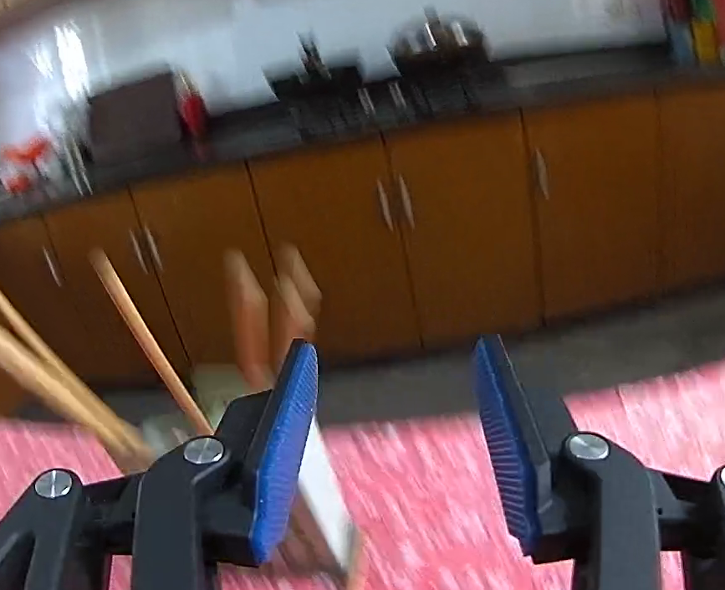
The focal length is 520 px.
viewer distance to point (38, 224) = 1.47m
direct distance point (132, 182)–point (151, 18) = 0.81m
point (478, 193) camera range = 1.37m
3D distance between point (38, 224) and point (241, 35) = 1.00m
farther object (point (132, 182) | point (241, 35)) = point (241, 35)
